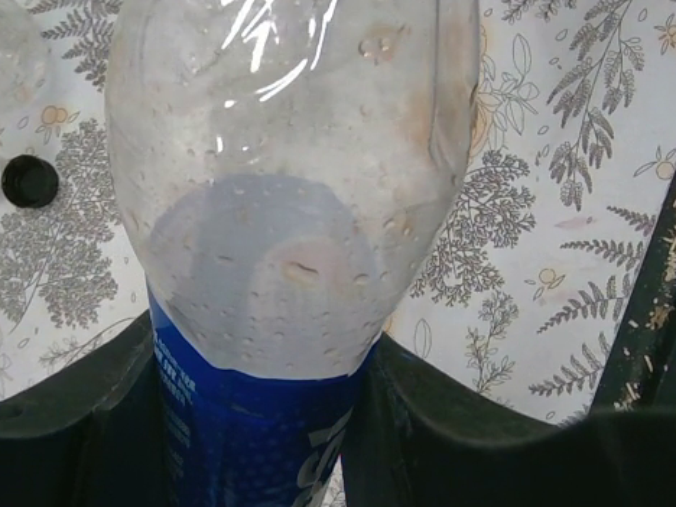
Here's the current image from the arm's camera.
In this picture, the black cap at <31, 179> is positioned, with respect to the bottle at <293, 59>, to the left.
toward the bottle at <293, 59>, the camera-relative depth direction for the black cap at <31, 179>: closer
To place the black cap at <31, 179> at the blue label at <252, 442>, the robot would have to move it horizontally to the right in the image.
